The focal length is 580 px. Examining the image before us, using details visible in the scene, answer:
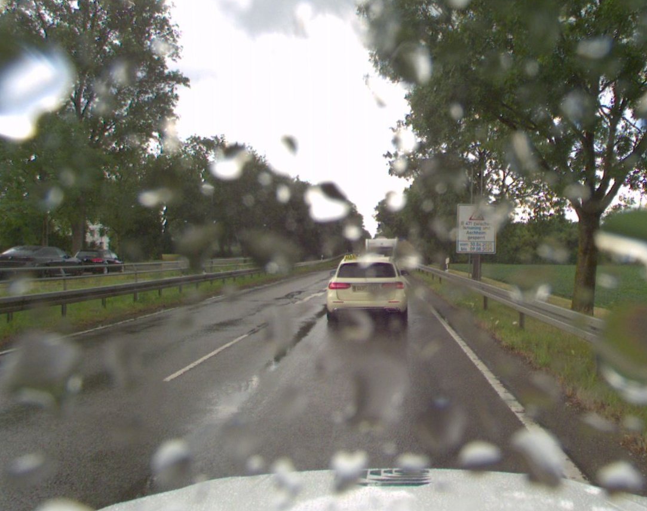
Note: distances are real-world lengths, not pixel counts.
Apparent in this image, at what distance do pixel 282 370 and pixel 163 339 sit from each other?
401cm

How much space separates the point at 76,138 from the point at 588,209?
35.0 m

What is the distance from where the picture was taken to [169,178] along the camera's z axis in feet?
194

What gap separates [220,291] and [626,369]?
1882 centimetres

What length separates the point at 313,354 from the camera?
8847mm

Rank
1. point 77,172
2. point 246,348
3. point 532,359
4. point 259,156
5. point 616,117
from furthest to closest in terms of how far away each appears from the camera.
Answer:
point 259,156 > point 77,172 > point 616,117 > point 246,348 > point 532,359

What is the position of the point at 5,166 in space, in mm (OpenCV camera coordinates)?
(-19813, -5558, 38323)

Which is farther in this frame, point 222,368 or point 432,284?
point 432,284

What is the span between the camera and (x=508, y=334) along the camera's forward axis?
965 centimetres

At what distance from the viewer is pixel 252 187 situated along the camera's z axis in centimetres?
6213

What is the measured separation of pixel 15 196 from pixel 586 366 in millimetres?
39745

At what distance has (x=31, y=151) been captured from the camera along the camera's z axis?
143ft

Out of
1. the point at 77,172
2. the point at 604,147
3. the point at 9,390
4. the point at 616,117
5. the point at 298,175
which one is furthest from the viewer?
the point at 298,175

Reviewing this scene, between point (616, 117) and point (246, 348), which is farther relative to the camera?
point (616, 117)

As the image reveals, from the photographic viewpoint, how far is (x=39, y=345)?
10.8 meters

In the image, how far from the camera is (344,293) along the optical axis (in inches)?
485

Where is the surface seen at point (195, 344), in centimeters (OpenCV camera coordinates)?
(-217, 152, 1029)

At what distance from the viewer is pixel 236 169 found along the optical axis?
6224cm

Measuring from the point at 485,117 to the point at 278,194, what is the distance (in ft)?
169

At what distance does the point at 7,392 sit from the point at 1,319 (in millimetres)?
8088

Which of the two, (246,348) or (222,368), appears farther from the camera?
(246,348)

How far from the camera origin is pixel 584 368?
6875 millimetres

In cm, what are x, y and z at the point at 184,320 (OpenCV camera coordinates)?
(-326, 154, 1429)
